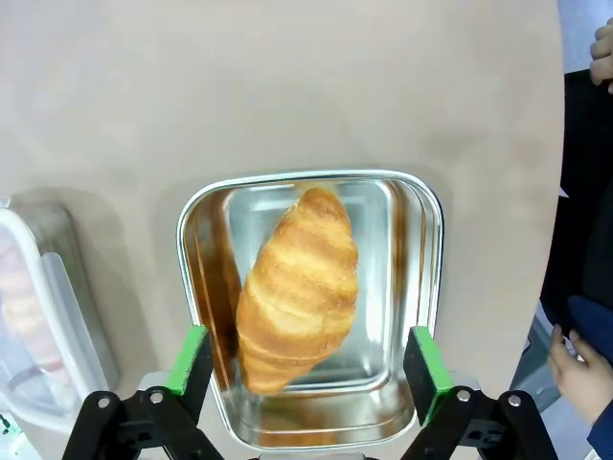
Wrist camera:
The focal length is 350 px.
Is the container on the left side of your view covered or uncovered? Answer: Covered with a lid
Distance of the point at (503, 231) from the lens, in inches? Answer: That's 8.5 inches.
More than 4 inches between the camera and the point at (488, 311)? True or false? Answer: true
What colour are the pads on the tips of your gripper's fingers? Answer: Bright green
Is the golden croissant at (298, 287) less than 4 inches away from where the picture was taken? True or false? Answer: false
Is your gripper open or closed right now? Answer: Your gripper is open, with its two fingers spread wide apart.
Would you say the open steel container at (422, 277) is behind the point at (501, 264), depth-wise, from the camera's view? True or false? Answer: false
